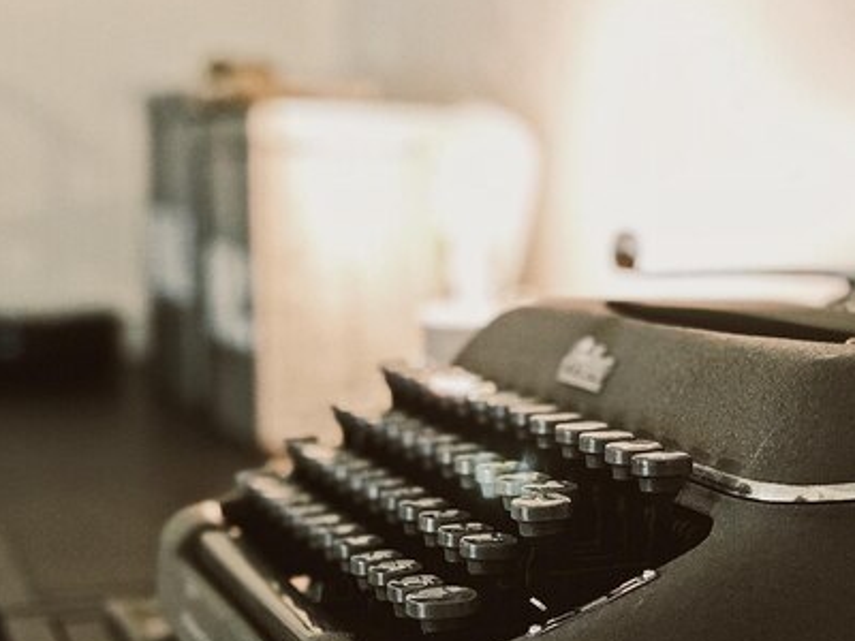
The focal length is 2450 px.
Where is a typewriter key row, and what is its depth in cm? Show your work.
Location: (355, 556)
Opposite edges: (238, 483), (464, 622)
Size in pixels = sqrt((464 - 238)**2 + (622 - 483)**2) = 265 px
Physical size ~ 6.7 cm
Distance from the camera = focal length * physical size / size in pixels = 2450 * 6.7 / 265 = 61.9 cm
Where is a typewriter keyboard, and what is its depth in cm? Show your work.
Location: (462, 518)
Opposite edges: (240, 535), (697, 513)
Size in pixels = sqrt((697 - 240)**2 + (535 - 513)**2) = 458 px
Physical size ~ 11.7 cm
Distance from the camera = focal length * physical size / size in pixels = 2450 * 11.7 / 458 = 62.6 cm
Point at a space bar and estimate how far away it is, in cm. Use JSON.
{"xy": [255, 592], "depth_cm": 65.3}
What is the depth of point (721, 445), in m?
0.59
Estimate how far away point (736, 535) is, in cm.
56.9
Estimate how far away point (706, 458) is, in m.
0.59
